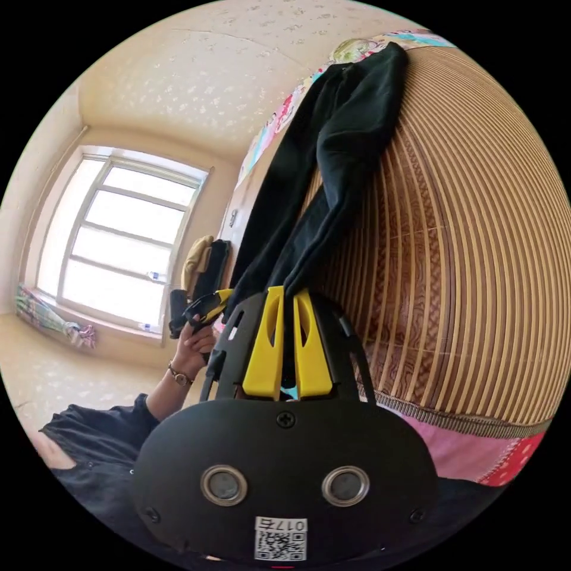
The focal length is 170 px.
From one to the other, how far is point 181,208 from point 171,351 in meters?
1.513

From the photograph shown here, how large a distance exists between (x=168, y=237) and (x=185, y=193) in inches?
22.85

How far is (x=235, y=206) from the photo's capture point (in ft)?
2.850

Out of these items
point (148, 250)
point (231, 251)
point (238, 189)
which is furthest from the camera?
point (148, 250)

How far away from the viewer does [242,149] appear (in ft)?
4.582

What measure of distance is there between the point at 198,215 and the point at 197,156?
0.773m

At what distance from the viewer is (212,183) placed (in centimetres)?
149.6

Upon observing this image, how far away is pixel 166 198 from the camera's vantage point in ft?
4.693

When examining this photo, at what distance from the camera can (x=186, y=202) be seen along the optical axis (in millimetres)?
1563

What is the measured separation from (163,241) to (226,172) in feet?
3.373

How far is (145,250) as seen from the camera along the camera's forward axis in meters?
1.336

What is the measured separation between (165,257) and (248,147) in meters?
1.461

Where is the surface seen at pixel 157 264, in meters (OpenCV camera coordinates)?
(-1.329, -0.277, 1.413)

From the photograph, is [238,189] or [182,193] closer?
[238,189]

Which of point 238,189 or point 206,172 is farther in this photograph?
point 206,172

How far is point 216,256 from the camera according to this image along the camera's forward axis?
2.334 feet

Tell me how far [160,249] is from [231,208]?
1.067 metres

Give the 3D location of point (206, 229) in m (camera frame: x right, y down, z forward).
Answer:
(-0.813, -0.630, 1.506)

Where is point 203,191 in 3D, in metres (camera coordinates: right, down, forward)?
(-0.877, -1.055, 1.458)

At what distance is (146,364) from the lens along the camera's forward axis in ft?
3.917

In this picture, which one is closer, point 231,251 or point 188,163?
point 231,251

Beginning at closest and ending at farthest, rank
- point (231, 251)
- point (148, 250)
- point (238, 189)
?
point (231, 251) → point (238, 189) → point (148, 250)

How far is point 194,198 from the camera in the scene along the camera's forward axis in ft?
4.883
